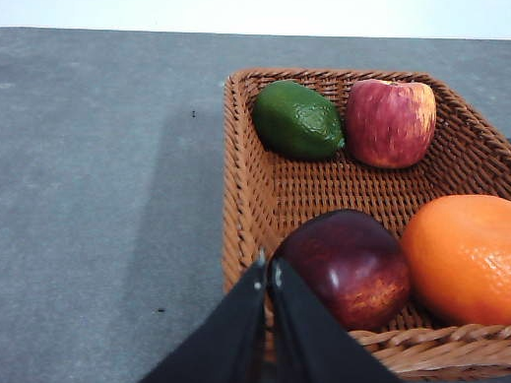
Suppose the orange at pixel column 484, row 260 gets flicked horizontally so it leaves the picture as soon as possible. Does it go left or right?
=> right
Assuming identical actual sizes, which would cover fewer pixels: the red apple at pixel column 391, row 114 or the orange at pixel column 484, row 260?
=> the red apple
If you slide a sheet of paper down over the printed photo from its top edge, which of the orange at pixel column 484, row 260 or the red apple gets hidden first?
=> the red apple
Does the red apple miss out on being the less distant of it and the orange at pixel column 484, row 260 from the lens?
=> yes
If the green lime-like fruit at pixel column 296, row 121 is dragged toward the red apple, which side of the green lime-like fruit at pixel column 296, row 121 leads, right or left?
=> right
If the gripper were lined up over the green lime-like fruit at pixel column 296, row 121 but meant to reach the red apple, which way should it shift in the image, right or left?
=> right
